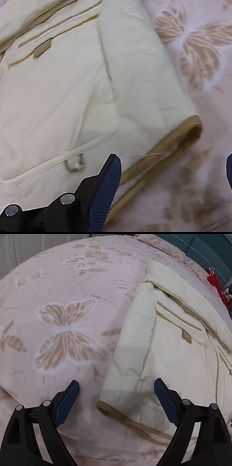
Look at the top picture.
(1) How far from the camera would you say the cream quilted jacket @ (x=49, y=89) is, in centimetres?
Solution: The depth is 19.0 cm.
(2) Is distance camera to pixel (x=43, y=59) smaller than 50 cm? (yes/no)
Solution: Yes.
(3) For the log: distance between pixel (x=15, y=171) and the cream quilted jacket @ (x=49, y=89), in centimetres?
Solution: Straight line: 8.4 cm.
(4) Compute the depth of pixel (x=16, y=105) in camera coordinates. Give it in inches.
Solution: The camera is 8.2 in from pixel (x=16, y=105).
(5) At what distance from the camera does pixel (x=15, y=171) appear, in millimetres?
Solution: Maybe 173 mm.
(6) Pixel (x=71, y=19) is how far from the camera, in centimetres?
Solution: The depth is 24.0 cm.
